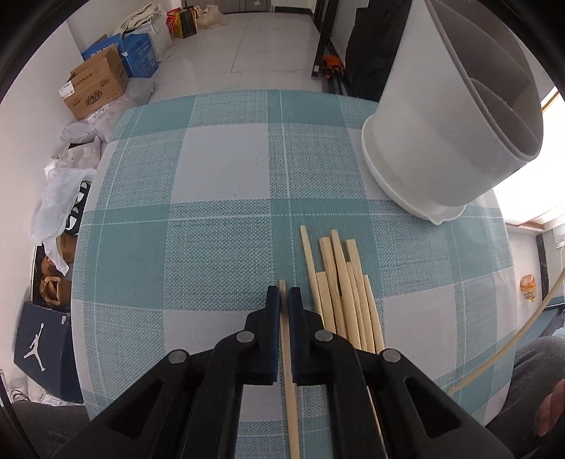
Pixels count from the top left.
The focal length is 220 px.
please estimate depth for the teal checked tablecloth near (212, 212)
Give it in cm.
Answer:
Approximately 13.8 cm
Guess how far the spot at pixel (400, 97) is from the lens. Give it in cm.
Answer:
Approximately 9.3 cm
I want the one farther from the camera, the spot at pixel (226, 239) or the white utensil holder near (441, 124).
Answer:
The spot at pixel (226, 239)
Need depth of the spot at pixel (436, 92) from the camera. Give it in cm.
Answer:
Approximately 6.5 cm
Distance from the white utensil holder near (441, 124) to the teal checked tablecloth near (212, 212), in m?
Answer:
Approximately 0.146 m
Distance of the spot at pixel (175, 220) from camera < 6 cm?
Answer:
No
